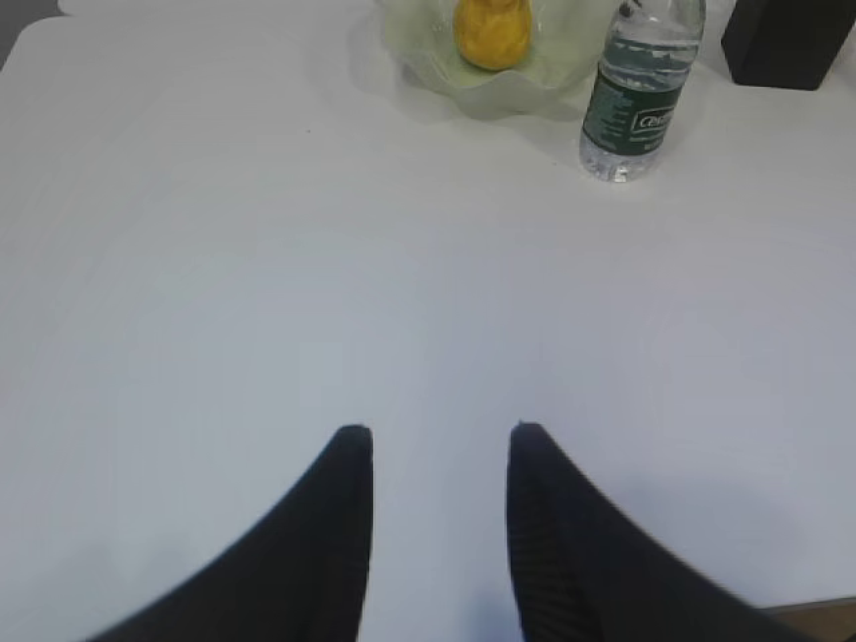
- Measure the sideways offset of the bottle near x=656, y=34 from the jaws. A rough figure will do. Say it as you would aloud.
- fourteen centimetres right
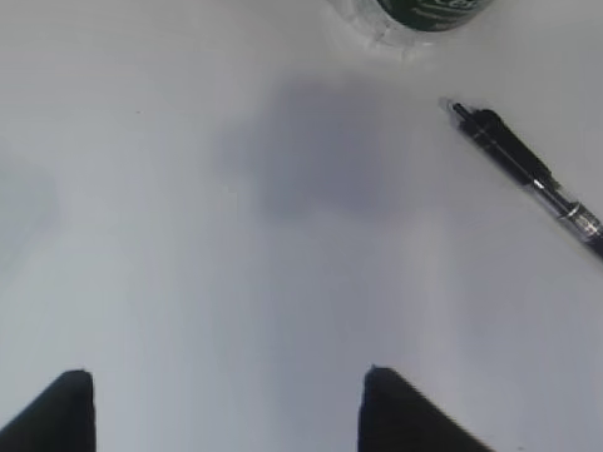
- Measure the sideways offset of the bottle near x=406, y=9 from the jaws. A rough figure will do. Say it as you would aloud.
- eight centimetres right
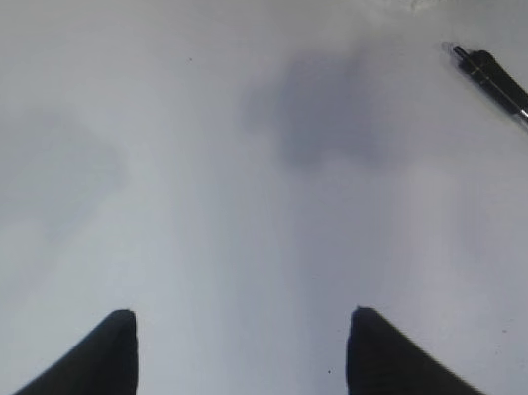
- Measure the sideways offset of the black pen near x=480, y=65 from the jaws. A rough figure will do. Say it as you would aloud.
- fourteen centimetres right
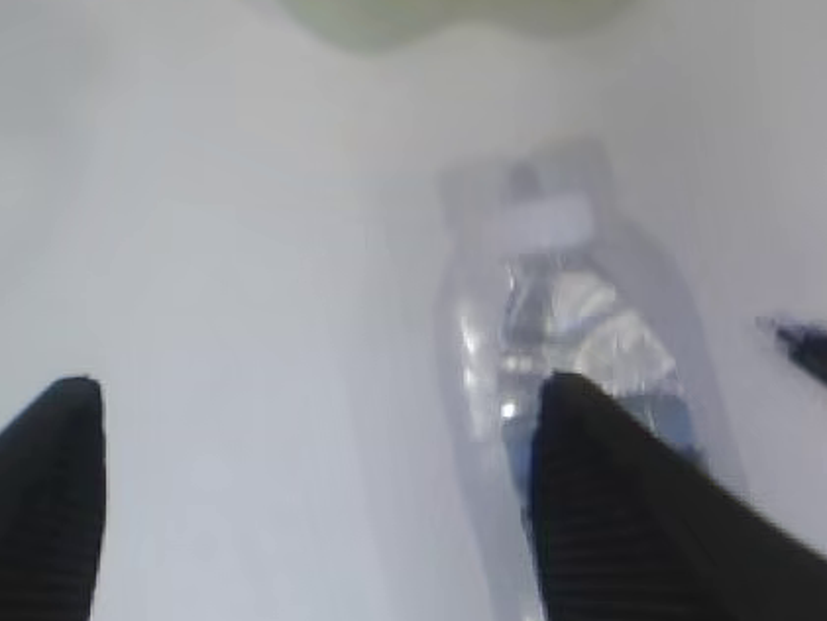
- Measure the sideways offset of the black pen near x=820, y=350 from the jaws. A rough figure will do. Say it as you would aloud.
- seventeen centimetres right
